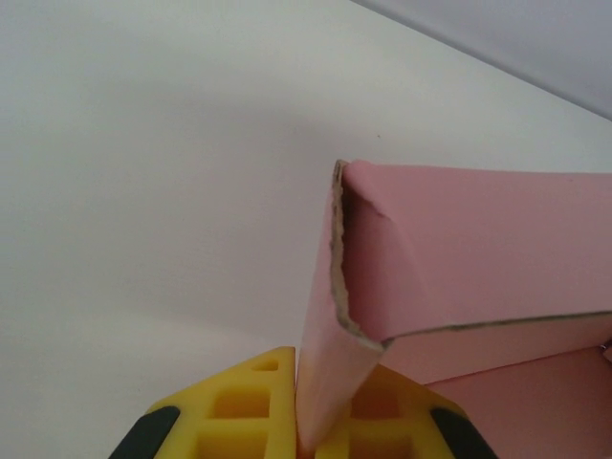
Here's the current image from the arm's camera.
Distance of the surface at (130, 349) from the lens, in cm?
19.2 centimeters.
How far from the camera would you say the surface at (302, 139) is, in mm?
Approximately 280 millimeters.
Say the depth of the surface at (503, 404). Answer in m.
The surface at (503, 404) sits about 0.144 meters away.
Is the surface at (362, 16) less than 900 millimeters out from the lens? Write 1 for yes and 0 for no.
1
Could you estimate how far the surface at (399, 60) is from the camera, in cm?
That's 35.7 centimeters.
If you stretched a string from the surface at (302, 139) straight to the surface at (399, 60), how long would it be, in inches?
Looks like 6.0 inches.
